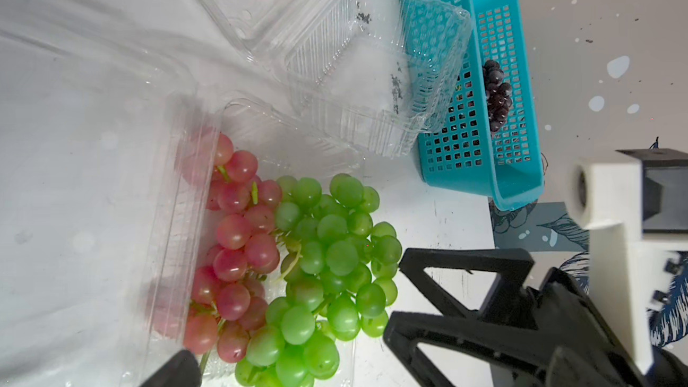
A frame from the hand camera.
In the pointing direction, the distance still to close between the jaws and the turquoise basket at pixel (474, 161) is 12.0 in.
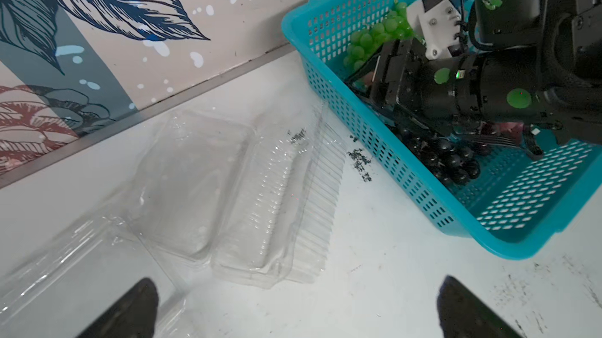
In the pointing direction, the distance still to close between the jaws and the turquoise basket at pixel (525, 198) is 7.0 in.
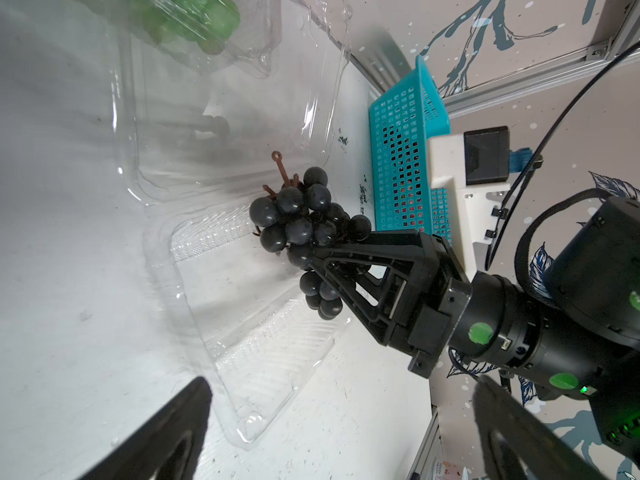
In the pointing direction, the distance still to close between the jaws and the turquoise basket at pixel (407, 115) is 15.9 in.
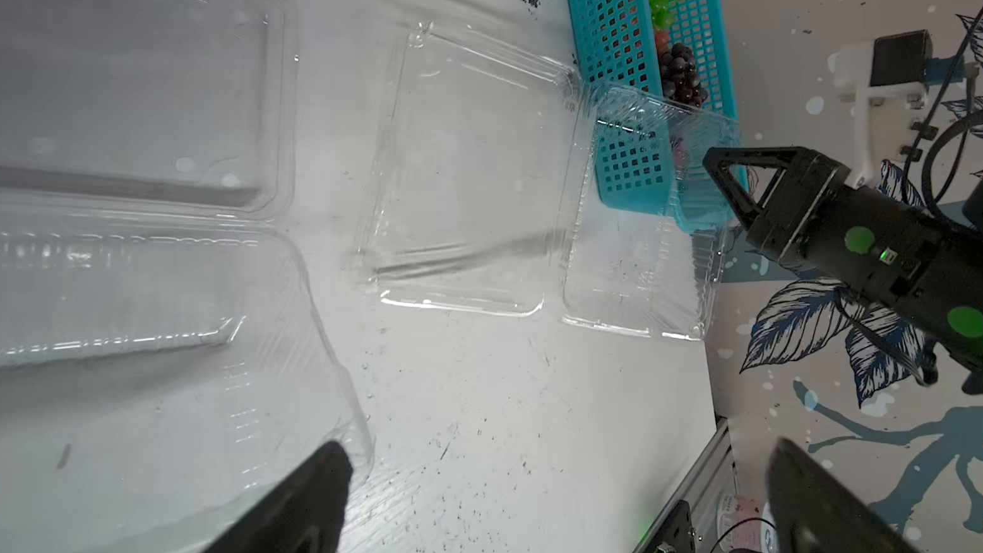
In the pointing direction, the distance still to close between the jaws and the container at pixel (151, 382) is 3.0 in.
